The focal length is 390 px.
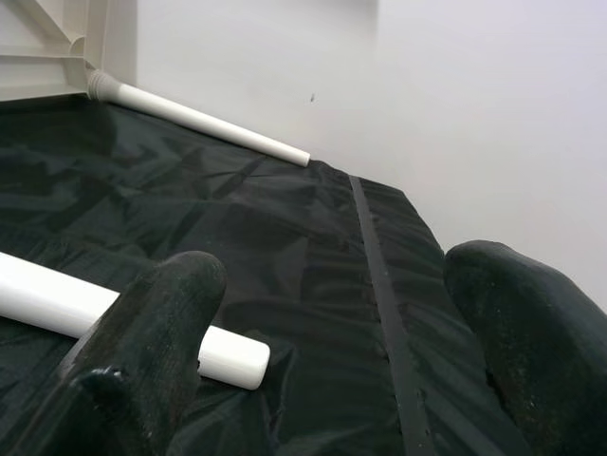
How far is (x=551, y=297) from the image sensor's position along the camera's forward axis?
0.222ft

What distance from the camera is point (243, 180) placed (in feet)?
1.559

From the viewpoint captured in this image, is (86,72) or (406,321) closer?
(406,321)

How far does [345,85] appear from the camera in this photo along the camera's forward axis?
2.055 feet

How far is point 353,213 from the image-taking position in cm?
49.5

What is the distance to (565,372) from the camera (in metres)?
0.061

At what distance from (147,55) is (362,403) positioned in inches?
24.61

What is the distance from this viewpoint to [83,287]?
7.47 inches

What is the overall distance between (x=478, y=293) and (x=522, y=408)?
0.024 metres

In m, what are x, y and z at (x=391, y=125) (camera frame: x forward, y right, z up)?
(0.641, 0.148, 0.162)

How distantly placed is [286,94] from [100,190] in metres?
0.388

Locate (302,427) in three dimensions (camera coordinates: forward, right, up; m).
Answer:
(0.192, 0.000, -0.102)

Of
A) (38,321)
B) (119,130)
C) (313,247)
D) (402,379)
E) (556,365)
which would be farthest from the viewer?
(119,130)

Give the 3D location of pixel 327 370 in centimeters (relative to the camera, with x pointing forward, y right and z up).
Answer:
(23.5, 1.5, -9.0)

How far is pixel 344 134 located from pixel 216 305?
590mm

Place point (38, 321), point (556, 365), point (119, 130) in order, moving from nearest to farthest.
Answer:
1. point (556, 365)
2. point (38, 321)
3. point (119, 130)

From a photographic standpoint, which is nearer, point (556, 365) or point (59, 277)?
point (556, 365)

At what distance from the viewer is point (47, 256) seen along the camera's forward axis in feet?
0.760

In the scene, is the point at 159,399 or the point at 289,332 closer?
the point at 159,399

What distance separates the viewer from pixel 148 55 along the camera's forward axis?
2.057 ft

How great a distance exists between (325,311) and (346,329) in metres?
0.022

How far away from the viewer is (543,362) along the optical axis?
66 mm
